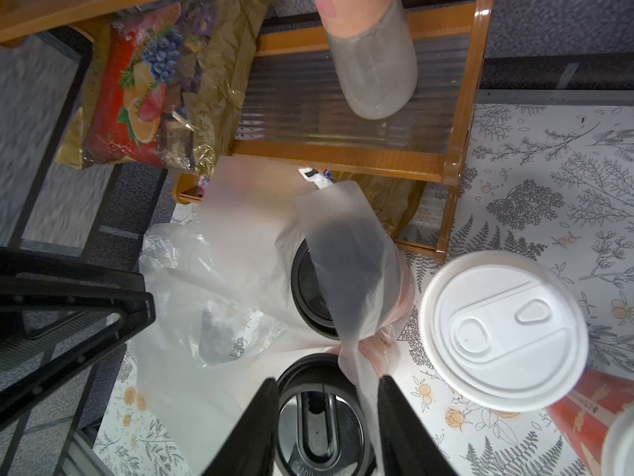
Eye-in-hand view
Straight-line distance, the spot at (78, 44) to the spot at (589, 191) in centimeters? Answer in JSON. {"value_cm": 73.7}
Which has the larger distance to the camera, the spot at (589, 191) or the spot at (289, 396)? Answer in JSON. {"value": "spot at (589, 191)"}
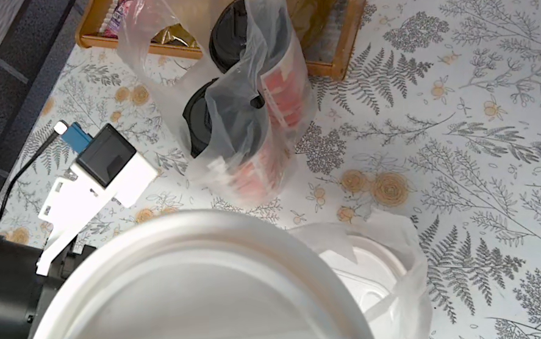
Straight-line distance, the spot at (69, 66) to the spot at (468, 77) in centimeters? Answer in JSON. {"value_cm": 64.9}
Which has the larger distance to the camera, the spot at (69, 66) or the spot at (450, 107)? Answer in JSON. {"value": "spot at (69, 66)"}
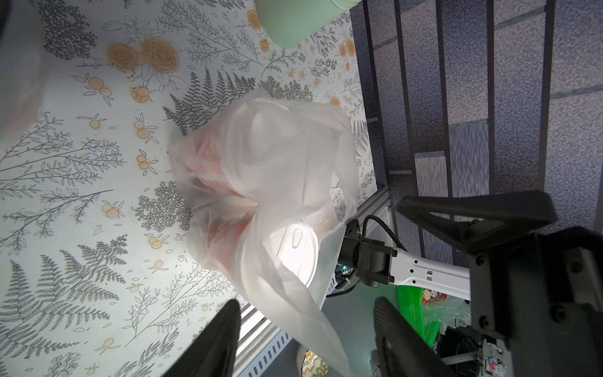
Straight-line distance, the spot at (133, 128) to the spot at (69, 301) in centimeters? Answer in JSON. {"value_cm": 18.7}
